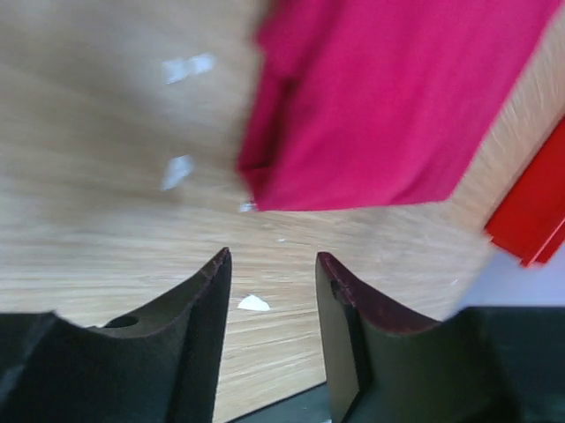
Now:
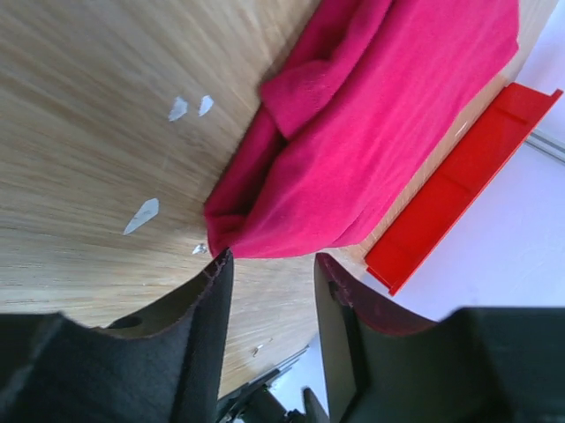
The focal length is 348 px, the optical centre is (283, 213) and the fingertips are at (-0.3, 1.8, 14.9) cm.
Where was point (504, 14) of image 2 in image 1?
out of view
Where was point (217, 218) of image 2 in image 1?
[249, 172]
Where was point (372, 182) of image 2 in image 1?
[424, 121]
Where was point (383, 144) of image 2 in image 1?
[425, 75]
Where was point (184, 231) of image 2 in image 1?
[224, 188]
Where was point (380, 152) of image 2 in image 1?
[424, 84]
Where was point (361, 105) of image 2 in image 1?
[364, 29]
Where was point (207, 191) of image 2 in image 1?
[235, 147]
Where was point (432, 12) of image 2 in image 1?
out of view
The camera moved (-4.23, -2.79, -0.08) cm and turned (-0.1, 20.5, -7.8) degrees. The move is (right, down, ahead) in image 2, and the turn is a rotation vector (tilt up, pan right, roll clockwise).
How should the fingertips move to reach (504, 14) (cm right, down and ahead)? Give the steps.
In image 1: out of view, so can't triangulate
Estimated depth ≈ 21.9 cm
Right of the camera ≈ 14.1 cm
Down from the camera ≈ -12.7 cm
Offset = (right, down, depth) - fingertips = (14.1, -12.7, 21.9) - (-0.3, 1.8, 14.9) = (14.4, -14.5, 7.0) cm
Between the fingers? no
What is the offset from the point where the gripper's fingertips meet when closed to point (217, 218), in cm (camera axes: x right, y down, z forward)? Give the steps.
In image 1: (249, 172)
Lens distortion: small
Without the rotation = (249, 172) rotated by (0.1, -20.5, 7.8) degrees = (120, 153)
Shift in x = 120 - 217 = -97 px
Pixels from centre = 120 - 283 = -163 px
Depth = (focal length × move right - pixels from centre × move ahead) / shift = (348 × (-4.23) - (-163) × (-0.08)) / (-97) = (-1472.04 - 13.04) / (-97) = -1485.08 / (-97) = 15.3 cm
Right of the camera = (x - centre x) × depth / focal length = (217 - 283) × 15.3 / 348 = -2.9 cm
Down from the camera = (y - centre y) × depth / focal length = (218 - 213) × 15.3 / 348 = 0.2 cm
Offset = (right, down, depth) - fingertips = (-2.9, 0.2, 15.3) - (-0.3, 1.8, 14.9) = (-2.6, -1.6, 0.4) cm
Between the fingers? maybe
